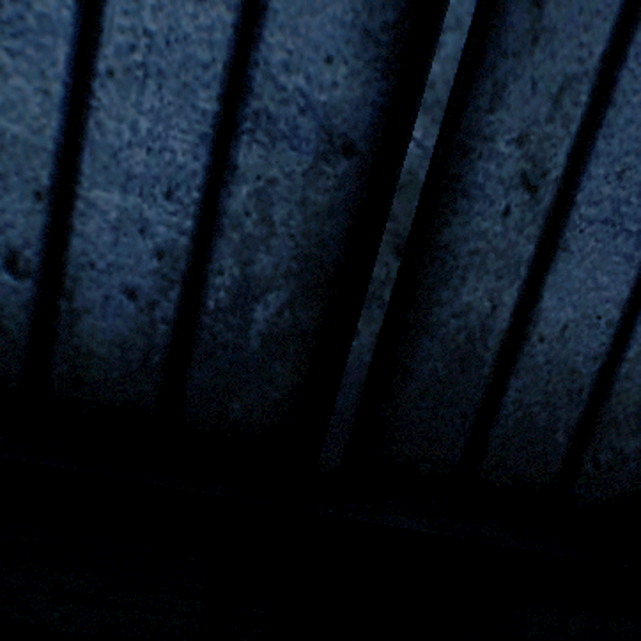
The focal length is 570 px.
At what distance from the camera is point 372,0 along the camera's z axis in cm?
173

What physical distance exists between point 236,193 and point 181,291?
345 millimetres

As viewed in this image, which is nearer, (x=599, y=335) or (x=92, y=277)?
(x=92, y=277)

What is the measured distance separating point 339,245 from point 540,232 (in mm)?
683

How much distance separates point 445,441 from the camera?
2.00 m

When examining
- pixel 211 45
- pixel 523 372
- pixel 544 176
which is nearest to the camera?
pixel 211 45

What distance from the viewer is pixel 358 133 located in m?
1.79

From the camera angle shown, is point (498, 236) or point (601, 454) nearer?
point (498, 236)

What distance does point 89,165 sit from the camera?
5.78 feet

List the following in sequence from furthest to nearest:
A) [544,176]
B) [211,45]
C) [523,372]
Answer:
[523,372] > [544,176] > [211,45]

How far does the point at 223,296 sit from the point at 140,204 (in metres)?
0.35

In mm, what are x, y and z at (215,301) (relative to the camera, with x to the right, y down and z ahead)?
(-323, -50, 1855)

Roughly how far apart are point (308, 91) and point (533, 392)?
1250 millimetres

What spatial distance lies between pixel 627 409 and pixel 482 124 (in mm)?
1173

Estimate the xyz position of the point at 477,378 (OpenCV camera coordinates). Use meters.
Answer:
(0.57, 0.21, 1.96)

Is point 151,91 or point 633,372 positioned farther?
point 633,372

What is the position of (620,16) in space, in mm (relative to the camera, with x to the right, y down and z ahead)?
(935, -929, 1778)

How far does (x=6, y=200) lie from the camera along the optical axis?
5.79 ft

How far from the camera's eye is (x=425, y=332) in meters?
1.92

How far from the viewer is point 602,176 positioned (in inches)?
73.3

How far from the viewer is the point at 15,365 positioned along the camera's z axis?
1851 mm

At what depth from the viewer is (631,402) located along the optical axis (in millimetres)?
2025

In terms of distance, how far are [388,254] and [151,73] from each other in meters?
0.83
